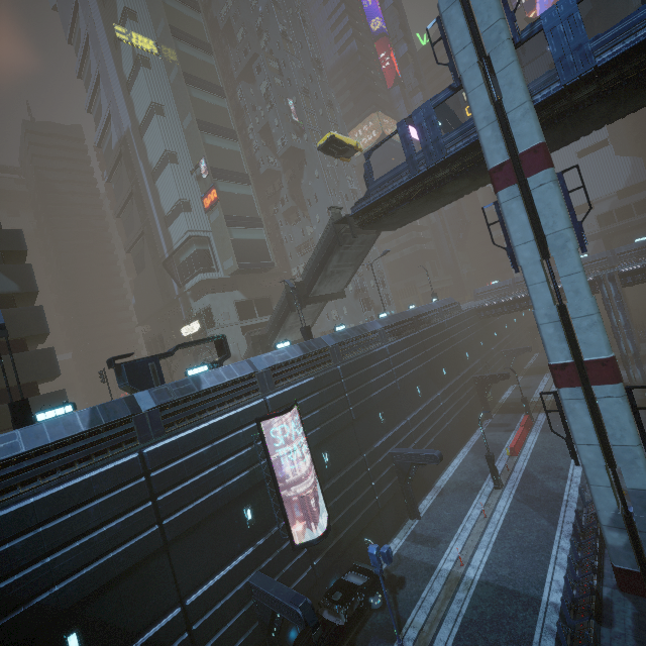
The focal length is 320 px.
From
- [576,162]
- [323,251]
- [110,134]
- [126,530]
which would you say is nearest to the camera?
[126,530]

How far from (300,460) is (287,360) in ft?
18.2

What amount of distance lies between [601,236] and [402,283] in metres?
37.9

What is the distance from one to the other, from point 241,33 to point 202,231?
128 feet

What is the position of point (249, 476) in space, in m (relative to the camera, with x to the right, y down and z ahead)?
(-3.45, 7.25, 15.21)

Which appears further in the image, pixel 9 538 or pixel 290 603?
pixel 290 603

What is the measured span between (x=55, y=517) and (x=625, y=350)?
44.9 meters

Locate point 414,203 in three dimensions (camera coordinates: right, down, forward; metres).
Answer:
(5.44, -7.12, 19.22)

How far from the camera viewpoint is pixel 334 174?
54.0 metres

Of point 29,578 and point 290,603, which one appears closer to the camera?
point 29,578

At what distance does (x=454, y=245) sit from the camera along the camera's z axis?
75.2 metres

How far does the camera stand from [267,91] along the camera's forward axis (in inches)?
1903

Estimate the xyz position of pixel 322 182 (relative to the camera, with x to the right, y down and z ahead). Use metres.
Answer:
(-0.08, -21.25, 48.75)

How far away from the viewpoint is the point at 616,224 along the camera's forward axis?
60.3 metres

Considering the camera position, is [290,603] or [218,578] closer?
[290,603]

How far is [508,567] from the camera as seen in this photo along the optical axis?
16688 millimetres

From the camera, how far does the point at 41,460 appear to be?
10922mm

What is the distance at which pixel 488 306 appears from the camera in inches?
1575

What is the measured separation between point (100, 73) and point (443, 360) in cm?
6056

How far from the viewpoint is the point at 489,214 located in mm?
76688

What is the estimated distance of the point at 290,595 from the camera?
12.5m

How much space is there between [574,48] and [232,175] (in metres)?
35.5

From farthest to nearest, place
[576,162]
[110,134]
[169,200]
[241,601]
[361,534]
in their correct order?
[576,162] → [110,134] → [169,200] → [361,534] → [241,601]
